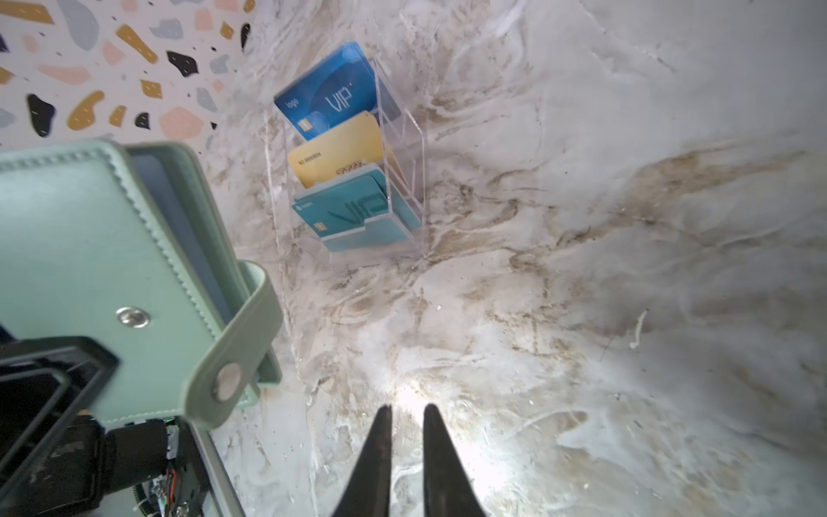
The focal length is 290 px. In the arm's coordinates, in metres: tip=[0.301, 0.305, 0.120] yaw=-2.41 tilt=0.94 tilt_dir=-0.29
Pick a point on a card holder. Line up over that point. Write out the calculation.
Card holder: pixel (90, 268)
Spot straight below the gripper: (499, 387)
Gap right in the image ≈ -0.067 m
Gap up in the image ≈ 0.043 m
Image right, in the arm's axes = (cos(yaw), sin(yaw)) = (cos(-2.41), sin(-2.41)) = (-0.744, -0.668)
Image up, in the arm's axes = (-sin(yaw), cos(yaw)) = (0.668, -0.744)
Move = gap right × image right + gap up × image up = -0.067 × (-0.744, -0.668) + 0.043 × (0.668, -0.744) = (0.079, 0.013) m
Goal = tip + move = (0.301, 0.305) + (0.079, 0.013) = (0.380, 0.318) m
Length of the move = √(0.079² + 0.013²) = 0.080 m
Lined up before moving (within 0.02 m)? 0.080 ≥ 0.02, so no
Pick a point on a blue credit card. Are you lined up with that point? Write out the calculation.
Blue credit card: pixel (331, 98)
Spot straight below the gripper: (499, 387)
Gap right in the image ≈ -0.084 m
Gap up in the image ≈ 0.187 m
Image right, in the arm's axes = (cos(yaw), sin(yaw)) = (cos(-2.41), sin(-2.41)) = (-0.744, -0.668)
Image up, in the arm's axes = (-sin(yaw), cos(yaw)) = (0.668, -0.744)
Move = gap right × image right + gap up × image up = -0.084 × (-0.744, -0.668) + 0.187 × (0.668, -0.744) = (0.187, -0.083) m
Goal = tip + move = (0.301, 0.305) + (0.187, -0.083) = (0.488, 0.222) m
Length of the move = √(0.187² + (-0.083)²) = 0.205 m
Lined up (within 0.02 m)? 0.205 ≥ 0.02, so no
